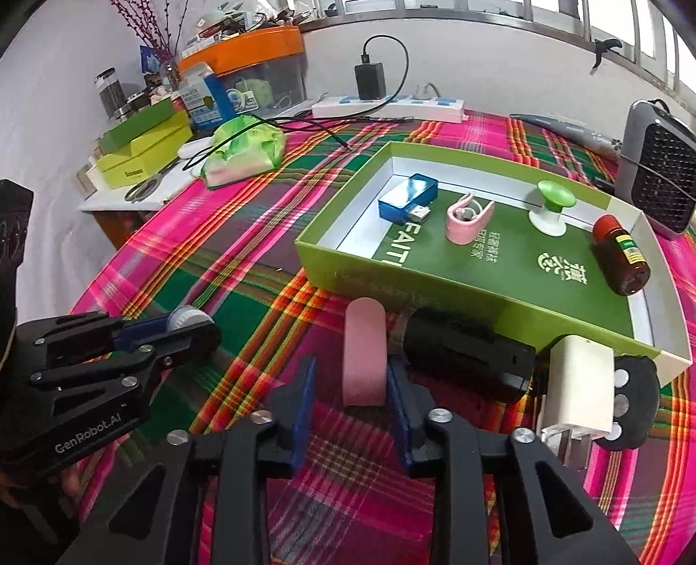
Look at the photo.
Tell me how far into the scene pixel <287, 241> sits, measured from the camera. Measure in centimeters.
20.3 cm
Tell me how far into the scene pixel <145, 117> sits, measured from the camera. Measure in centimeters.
35.2 cm
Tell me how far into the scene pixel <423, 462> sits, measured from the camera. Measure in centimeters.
6.2 cm
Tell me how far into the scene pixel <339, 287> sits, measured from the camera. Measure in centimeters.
15.5 cm
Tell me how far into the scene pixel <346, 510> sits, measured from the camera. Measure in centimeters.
8.7 cm
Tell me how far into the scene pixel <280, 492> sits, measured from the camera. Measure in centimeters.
9.4 cm
